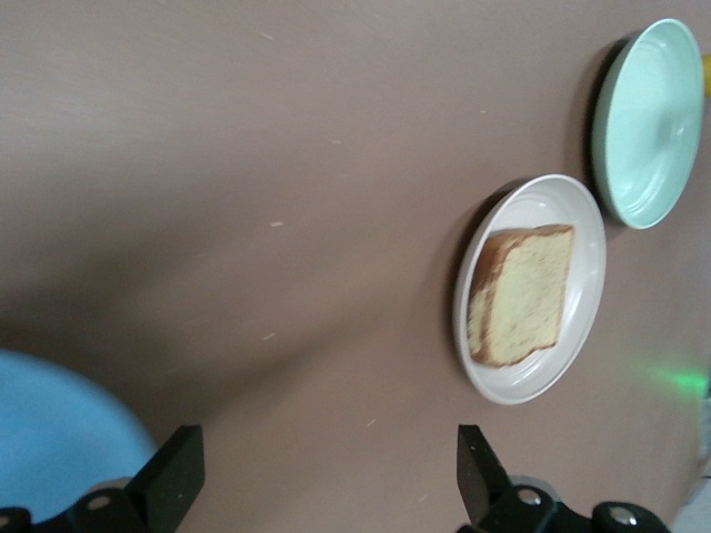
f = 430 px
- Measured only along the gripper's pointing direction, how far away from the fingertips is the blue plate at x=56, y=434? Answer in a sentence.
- It's 2.7cm.
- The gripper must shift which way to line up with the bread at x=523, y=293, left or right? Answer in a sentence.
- I'm going with right.
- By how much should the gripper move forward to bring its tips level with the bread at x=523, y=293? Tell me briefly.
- 18.1cm or so.
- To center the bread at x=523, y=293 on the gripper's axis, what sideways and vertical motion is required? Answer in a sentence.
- You'd move 14.1cm to the right and 2.9cm up.
